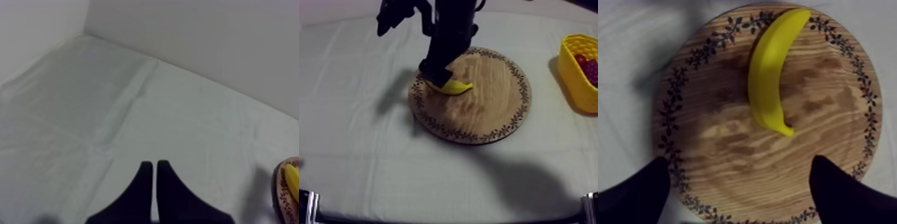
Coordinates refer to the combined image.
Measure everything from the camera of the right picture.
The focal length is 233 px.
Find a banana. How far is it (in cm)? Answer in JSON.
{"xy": [771, 71], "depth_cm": 22.9}
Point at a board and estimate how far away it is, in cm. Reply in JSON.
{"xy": [739, 155], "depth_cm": 27.8}
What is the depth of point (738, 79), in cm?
25.9
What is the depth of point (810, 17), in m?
0.252
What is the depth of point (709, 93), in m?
0.255
